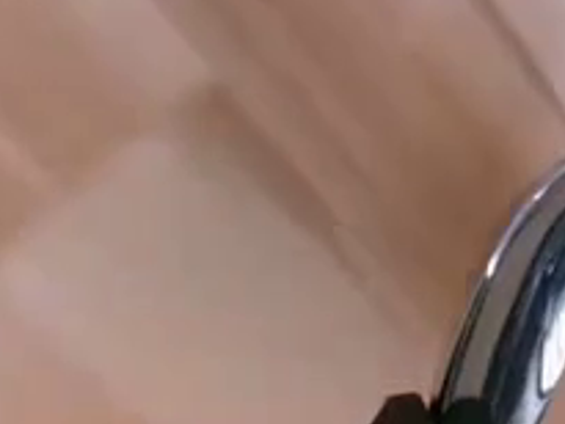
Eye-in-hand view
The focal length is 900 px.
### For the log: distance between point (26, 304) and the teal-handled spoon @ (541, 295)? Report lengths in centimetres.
7.5

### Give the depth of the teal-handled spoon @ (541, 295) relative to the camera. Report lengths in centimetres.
12.7

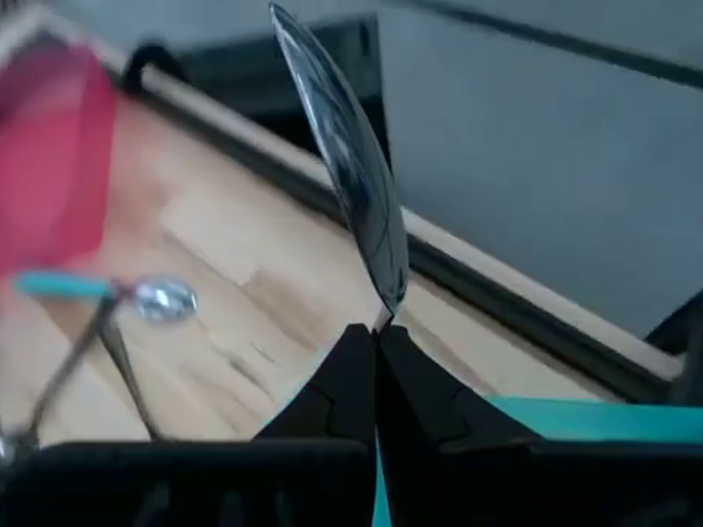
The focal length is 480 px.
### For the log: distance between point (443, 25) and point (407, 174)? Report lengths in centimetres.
71.2

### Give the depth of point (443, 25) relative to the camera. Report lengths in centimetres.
180.6

